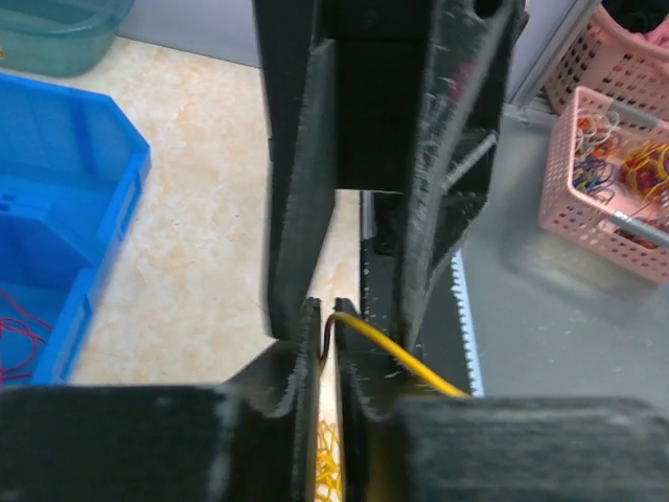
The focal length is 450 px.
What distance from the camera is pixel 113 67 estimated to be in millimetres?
639

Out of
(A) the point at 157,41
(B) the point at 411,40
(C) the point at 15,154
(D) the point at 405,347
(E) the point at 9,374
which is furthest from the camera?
(A) the point at 157,41

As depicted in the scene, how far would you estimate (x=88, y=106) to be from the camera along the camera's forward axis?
17.44 inches

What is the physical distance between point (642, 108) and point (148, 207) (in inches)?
32.88

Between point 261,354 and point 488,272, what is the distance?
1.744 ft

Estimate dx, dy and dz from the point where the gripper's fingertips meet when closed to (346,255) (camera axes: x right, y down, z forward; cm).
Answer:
(1.7, -1.4, 39.4)

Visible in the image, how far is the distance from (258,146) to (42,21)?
0.390 metres

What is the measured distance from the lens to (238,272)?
1.622 feet

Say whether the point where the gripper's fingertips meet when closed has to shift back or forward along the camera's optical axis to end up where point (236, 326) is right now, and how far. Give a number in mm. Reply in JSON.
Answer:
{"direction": "forward", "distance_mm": 308}

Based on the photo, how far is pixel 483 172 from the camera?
14.5 cm

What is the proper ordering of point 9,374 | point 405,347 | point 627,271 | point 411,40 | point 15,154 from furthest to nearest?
point 627,271 → point 15,154 → point 9,374 → point 411,40 → point 405,347

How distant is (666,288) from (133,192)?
0.719 meters

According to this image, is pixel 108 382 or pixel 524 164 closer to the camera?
pixel 108 382

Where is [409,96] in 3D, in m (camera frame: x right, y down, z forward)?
(0.024, -0.050, 0.145)

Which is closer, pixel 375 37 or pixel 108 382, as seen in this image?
pixel 375 37

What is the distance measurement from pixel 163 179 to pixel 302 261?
485mm

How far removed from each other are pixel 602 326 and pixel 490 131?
541 millimetres

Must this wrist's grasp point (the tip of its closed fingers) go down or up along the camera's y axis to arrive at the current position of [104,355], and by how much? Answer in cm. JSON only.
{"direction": "down", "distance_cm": 7.6}

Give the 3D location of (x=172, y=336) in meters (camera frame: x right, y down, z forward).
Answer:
(-0.157, 0.083, 0.435)

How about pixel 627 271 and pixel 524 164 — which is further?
pixel 524 164

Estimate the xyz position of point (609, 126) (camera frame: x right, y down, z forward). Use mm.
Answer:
(446, -202, 732)

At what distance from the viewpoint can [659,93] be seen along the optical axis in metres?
0.772

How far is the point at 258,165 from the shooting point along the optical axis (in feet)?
1.956

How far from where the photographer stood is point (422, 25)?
5.22 inches

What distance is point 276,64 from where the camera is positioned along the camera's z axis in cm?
11.1

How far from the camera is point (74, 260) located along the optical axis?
1.283 ft

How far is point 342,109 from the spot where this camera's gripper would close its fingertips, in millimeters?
67
